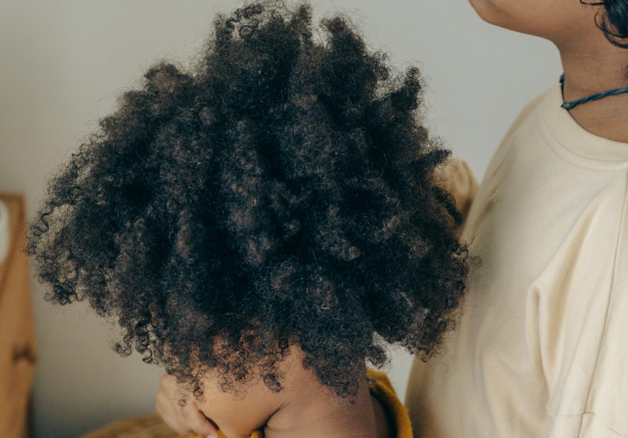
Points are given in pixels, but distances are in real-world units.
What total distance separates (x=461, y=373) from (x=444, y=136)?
0.58 metres

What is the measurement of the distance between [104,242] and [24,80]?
648mm

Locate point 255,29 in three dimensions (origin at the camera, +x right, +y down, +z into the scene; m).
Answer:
(-0.05, -0.17, 0.57)

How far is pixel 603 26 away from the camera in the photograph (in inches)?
22.5

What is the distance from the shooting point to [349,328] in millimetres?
544

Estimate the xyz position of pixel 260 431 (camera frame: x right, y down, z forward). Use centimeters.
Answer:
(-6, 22, 67)

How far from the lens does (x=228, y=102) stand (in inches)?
20.5

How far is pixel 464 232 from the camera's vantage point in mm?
806

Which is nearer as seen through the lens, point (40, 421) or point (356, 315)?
point (356, 315)

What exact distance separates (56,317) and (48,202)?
2.50ft

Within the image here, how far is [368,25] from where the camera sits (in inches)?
42.9

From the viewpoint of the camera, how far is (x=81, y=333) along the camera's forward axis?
1304mm

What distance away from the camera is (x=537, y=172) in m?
0.68

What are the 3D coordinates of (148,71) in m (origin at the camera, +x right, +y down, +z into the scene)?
(-0.16, -0.14, 0.59)

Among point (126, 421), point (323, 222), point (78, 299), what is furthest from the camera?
point (126, 421)

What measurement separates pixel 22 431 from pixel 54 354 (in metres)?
0.16

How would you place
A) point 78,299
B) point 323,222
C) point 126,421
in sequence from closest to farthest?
point 323,222 < point 78,299 < point 126,421

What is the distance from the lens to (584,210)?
0.59 m

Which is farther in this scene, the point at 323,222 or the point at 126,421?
the point at 126,421

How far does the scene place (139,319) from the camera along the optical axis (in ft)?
1.92

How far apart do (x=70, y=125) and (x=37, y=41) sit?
0.15 meters

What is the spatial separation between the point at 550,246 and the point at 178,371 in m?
0.36

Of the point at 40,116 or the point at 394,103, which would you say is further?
the point at 40,116
